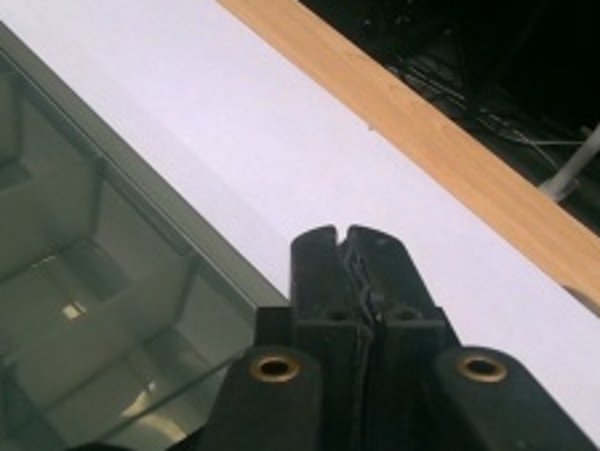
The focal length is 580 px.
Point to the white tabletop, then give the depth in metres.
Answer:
[169, 78], 0.303 metres

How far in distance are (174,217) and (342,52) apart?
10.96 inches

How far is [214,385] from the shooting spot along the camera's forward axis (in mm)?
196

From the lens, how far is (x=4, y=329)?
0.605 feet

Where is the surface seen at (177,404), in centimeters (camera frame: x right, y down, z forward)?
(-4.0, 5.8, 18.7)

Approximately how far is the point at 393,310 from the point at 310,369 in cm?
1.8

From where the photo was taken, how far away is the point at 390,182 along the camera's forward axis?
0.999 ft

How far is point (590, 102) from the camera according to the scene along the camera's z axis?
171.7 centimetres

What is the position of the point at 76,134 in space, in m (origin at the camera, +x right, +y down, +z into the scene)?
(-0.076, -0.031, 0.197)

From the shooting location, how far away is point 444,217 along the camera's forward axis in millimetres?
300

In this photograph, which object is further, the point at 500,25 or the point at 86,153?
the point at 500,25

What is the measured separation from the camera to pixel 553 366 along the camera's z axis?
0.839 ft

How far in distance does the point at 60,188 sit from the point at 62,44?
143mm

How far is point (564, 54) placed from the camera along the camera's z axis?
166.7cm

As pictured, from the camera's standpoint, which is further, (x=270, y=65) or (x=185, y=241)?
(x=270, y=65)

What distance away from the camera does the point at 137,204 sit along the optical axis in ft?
0.62

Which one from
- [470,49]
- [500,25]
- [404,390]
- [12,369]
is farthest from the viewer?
[470,49]

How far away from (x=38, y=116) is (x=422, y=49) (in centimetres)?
188.1
